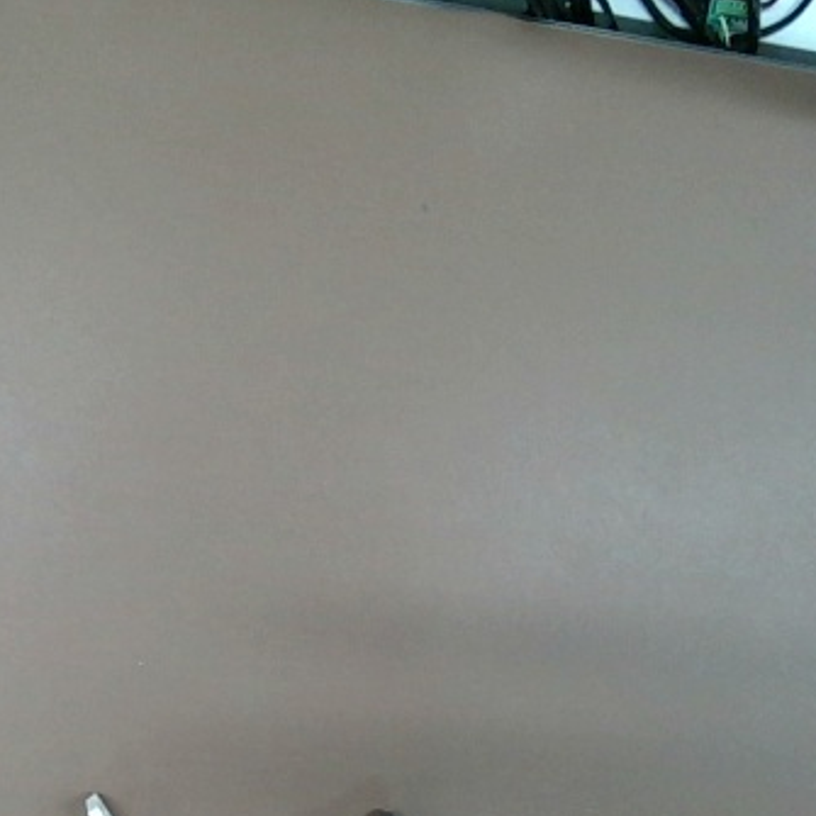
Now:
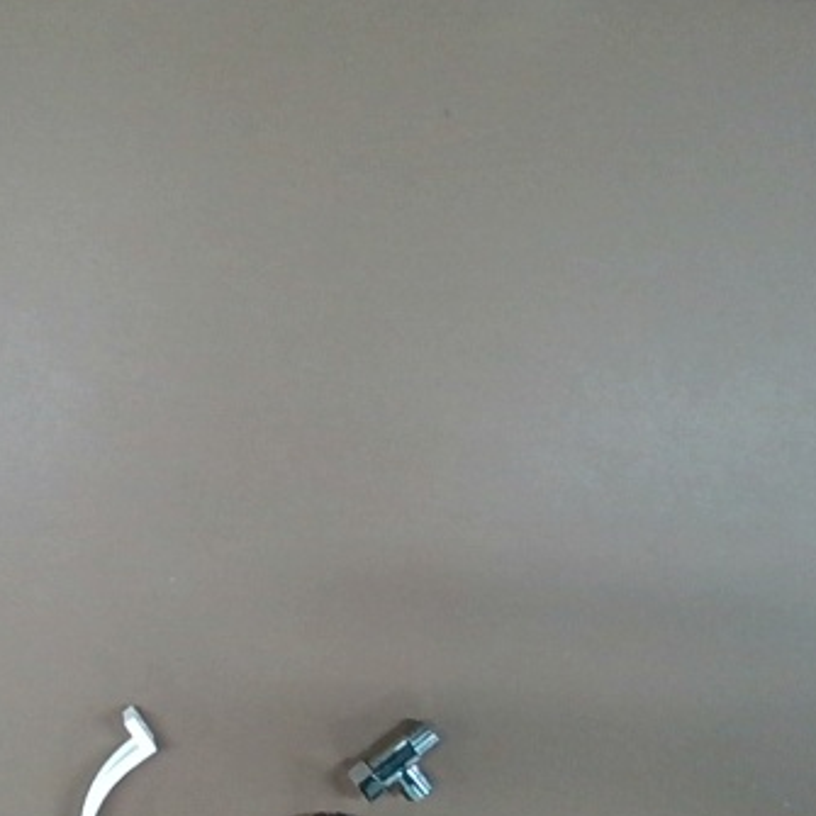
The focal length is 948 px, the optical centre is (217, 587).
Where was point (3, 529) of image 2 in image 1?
out of view
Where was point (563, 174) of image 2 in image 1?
[537, 270]
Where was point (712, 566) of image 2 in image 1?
[680, 658]
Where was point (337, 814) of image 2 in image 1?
out of view
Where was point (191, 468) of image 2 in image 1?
[162, 551]
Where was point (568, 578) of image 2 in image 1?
[539, 669]
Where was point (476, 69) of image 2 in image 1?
[453, 165]
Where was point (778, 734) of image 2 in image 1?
out of view
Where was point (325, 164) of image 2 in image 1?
[303, 252]
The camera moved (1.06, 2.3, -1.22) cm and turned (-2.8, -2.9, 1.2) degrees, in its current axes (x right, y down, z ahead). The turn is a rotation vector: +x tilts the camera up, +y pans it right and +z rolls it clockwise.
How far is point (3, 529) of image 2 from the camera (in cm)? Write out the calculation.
Same point in image 1: out of view, so can't triangulate
Depth by eye ≈ 56.9 cm
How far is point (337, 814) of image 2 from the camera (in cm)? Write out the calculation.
Same point in image 1: out of view, so can't triangulate
Depth by eye ≈ 59.5 cm
